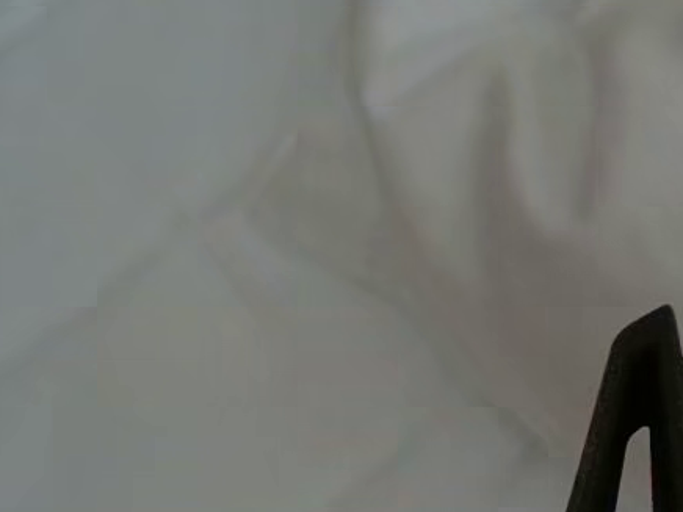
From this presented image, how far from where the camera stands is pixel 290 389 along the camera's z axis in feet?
0.971

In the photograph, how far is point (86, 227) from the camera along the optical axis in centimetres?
34.1

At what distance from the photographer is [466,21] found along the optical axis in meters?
0.242

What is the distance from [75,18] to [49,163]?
0.191ft

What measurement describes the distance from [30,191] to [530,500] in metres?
0.186

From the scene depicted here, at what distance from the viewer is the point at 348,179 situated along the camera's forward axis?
1.064ft

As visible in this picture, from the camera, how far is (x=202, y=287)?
31.9cm

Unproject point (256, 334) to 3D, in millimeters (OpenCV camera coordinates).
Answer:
(-23, 23, 307)

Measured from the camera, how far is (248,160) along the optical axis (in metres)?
0.338

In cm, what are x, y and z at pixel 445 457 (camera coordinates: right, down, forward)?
(2.8, 5.5, 27.7)

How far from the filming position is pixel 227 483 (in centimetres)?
28.6

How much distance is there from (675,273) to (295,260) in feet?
0.526

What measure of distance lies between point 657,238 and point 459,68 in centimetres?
7.9

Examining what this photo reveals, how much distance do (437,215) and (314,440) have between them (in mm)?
87

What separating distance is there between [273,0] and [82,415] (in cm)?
15.2

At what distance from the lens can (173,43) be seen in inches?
14.56

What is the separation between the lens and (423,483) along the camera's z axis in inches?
10.80

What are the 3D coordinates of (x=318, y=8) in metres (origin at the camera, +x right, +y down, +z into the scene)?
(-0.005, -0.081, 0.363)
